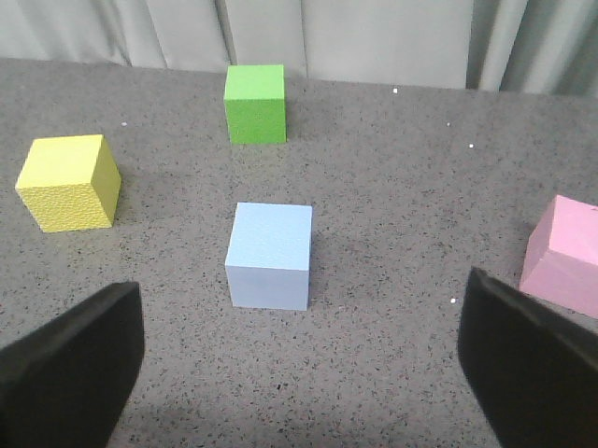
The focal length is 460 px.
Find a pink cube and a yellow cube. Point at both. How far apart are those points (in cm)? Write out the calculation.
Pink cube: at (563, 253), depth ≈ 32.9 cm
Yellow cube: at (71, 181), depth ≈ 37.9 cm
Offset across the image ≈ 37.9 cm
Depth offset = 37.9 − 32.9 = 5.0 cm
Total distance = √(offset across the image² + depth offset²) = √(37.9² + 5.0²) = 38.2 cm
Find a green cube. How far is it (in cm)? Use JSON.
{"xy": [255, 103], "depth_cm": 45.6}
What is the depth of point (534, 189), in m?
0.452
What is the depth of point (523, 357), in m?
0.080
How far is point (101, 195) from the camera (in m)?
0.400
